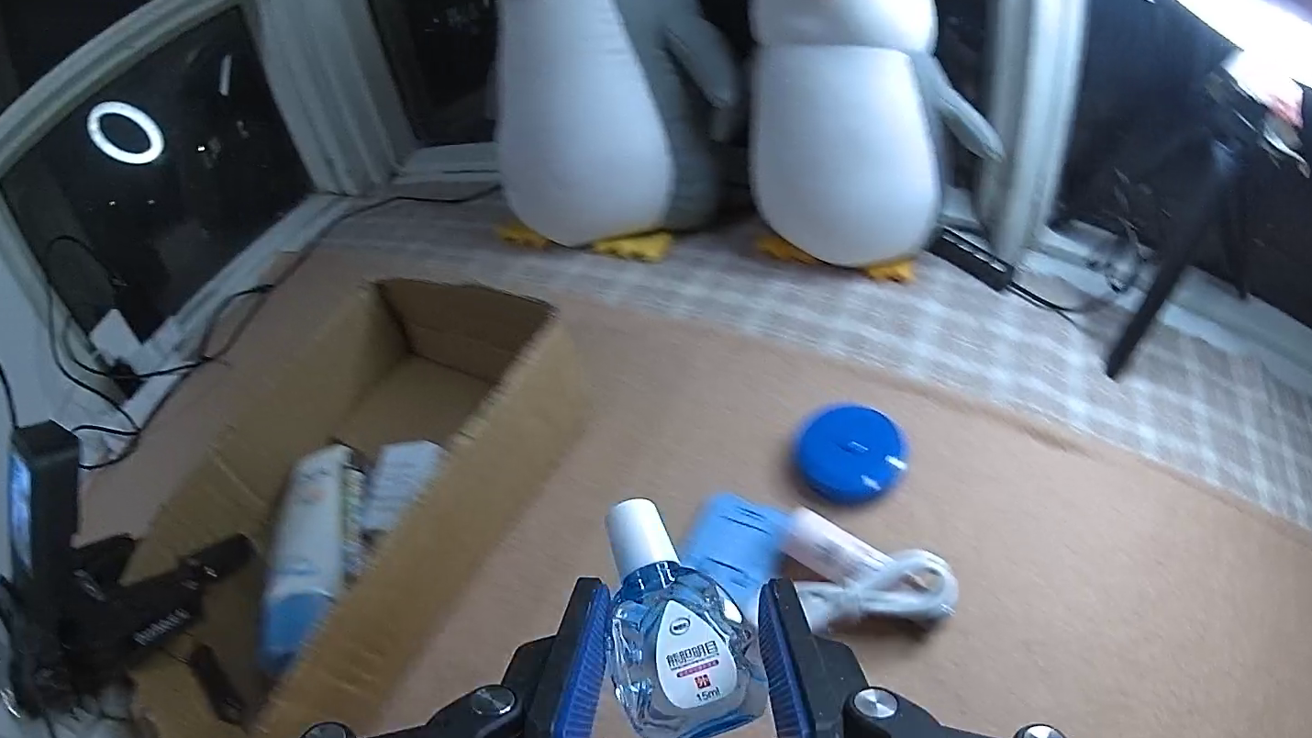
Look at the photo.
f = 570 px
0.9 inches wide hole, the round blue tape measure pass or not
no

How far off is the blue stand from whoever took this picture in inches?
9.0

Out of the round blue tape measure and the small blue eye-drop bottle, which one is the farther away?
round blue tape measure

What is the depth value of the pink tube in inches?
8.1

